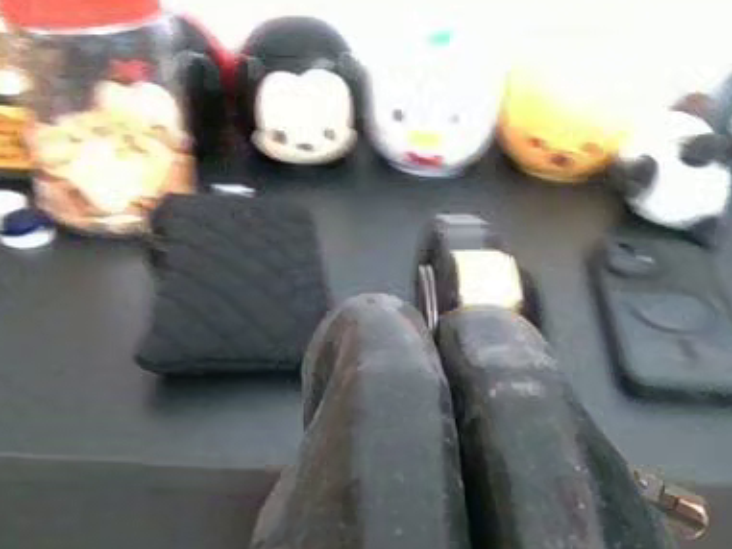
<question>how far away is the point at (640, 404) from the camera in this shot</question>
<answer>36.2 cm</answer>
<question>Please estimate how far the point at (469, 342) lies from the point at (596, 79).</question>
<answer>53.1 cm</answer>
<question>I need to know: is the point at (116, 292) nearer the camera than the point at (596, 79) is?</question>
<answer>Yes</answer>
